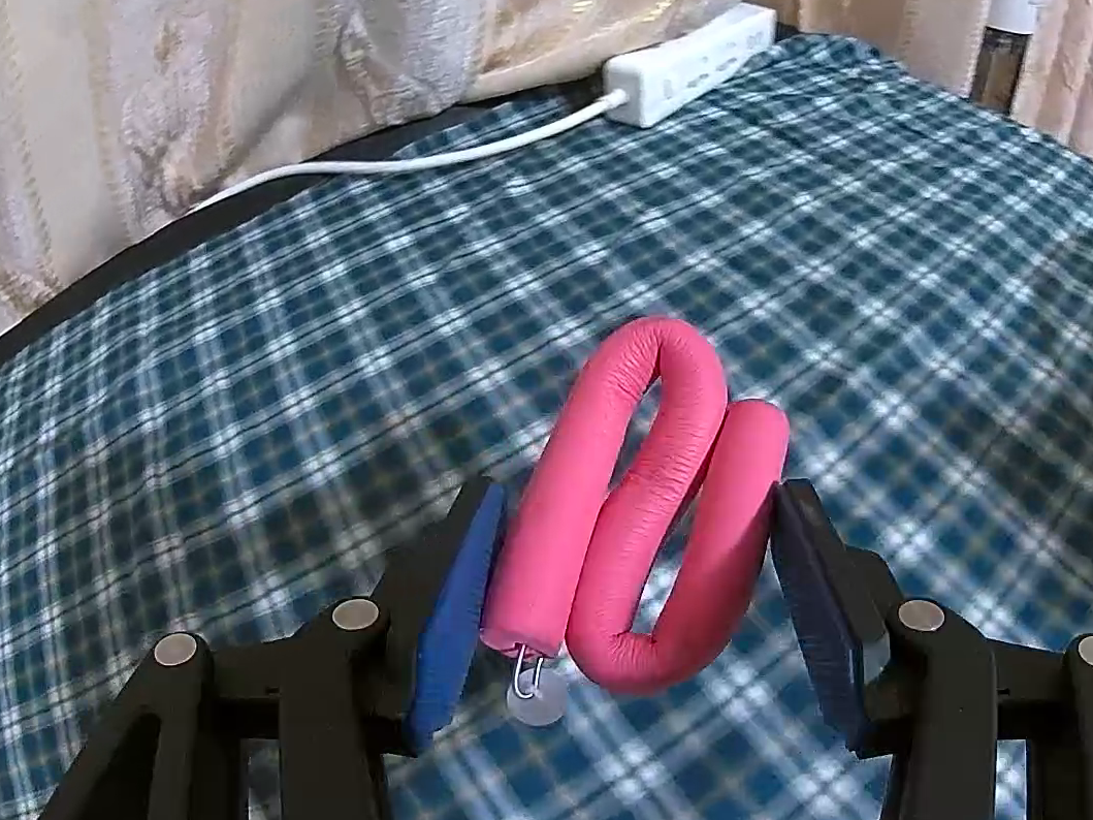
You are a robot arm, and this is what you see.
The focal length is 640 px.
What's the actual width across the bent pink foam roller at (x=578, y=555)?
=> 1.8in
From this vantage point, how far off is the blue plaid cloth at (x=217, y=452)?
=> 8.7in
